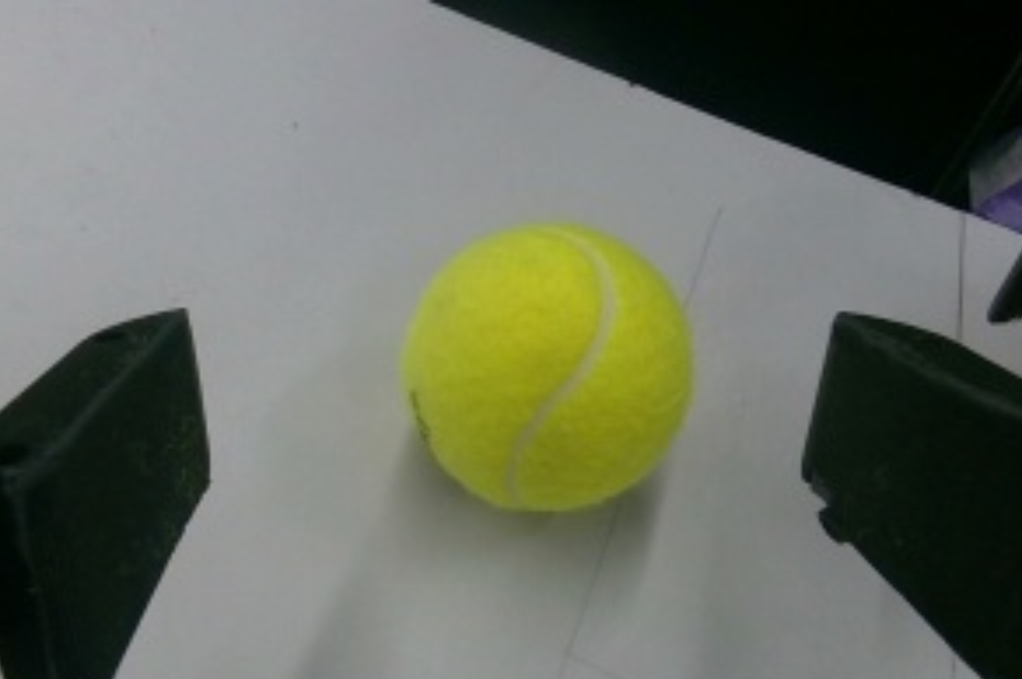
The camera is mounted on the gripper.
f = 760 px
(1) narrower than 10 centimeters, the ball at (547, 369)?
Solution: Yep.
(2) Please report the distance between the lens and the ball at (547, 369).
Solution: About 148 millimeters.
